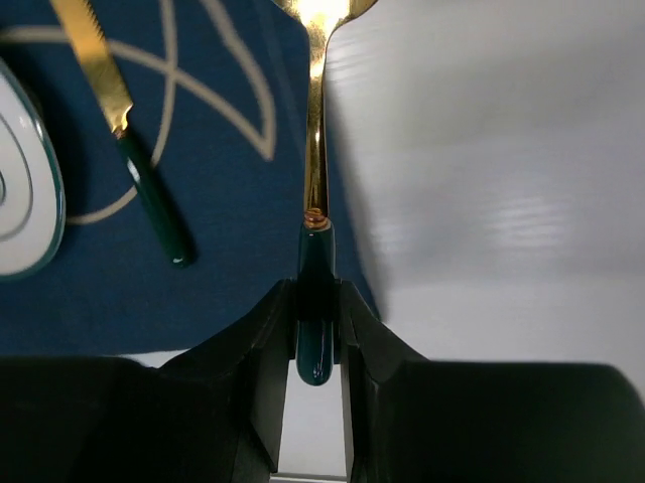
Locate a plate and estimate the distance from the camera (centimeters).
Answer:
(20, 191), 24.4 centimeters

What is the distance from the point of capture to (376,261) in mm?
222

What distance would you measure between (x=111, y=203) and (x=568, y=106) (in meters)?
0.25

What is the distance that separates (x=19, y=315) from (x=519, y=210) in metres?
0.35

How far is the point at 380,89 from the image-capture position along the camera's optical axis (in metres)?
0.18

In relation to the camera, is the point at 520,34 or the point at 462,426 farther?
the point at 520,34

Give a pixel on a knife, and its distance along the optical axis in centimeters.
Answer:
(131, 151), 21.2 centimeters

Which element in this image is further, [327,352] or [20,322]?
[20,322]

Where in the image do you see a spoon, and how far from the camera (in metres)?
(316, 151), 0.142 metres

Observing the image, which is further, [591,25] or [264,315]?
[591,25]

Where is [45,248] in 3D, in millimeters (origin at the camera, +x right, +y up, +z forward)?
(-182, -6, 248)

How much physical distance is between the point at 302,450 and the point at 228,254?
0.611 ft

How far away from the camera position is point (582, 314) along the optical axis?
21.2 cm

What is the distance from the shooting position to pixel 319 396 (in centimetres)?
28.1

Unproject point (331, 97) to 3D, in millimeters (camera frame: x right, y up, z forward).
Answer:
(0, 66, 185)

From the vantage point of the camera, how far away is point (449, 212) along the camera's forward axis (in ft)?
0.66

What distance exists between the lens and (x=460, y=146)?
0.607 feet

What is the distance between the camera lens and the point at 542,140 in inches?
6.96

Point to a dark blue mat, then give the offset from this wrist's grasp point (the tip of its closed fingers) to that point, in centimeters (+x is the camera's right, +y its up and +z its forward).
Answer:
(222, 230), offset (-5.6, 2.3, 7.7)

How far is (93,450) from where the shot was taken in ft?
0.12

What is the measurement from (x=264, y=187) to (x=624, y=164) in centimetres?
16.9
